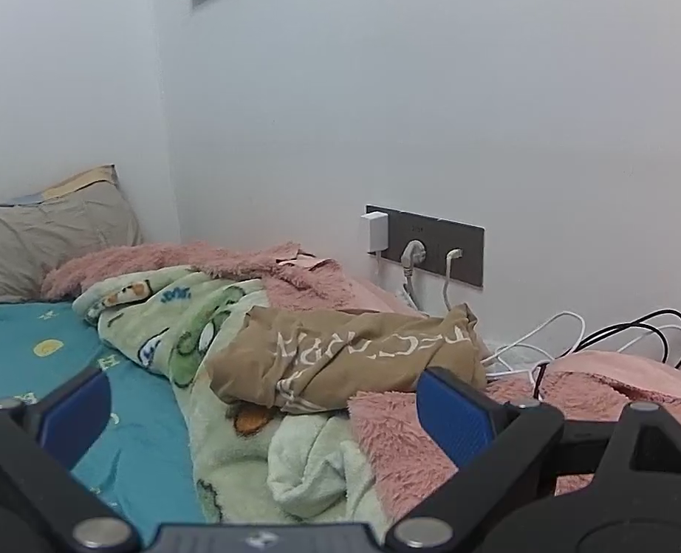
The tan shirt seen at 352,356 and the spot at pixel 196,22: how much farther off is the second one (cm)? No need to be exact. Answer in a sentence.
The spot at pixel 196,22 sits deeper in the scene than the tan shirt seen at 352,356, by 81 centimetres.

Depth check: which is nearer the camera, the spot at pixel 257,430 or the spot at pixel 156,253? Answer in a sentence.
Between the spot at pixel 257,430 and the spot at pixel 156,253, the lens is nearest to the spot at pixel 257,430.

Between the spot at pixel 191,323 and the spot at pixel 575,238, what's closest to the camera? Answer in a sentence.
Between the spot at pixel 191,323 and the spot at pixel 575,238, the lens is nearest to the spot at pixel 575,238.

Tell me which of the spot at pixel 54,290 and the spot at pixel 551,129 is more distant from the lens. Answer in a sentence.
Looking at the spot at pixel 54,290 and the spot at pixel 551,129, the one further back is the spot at pixel 54,290.

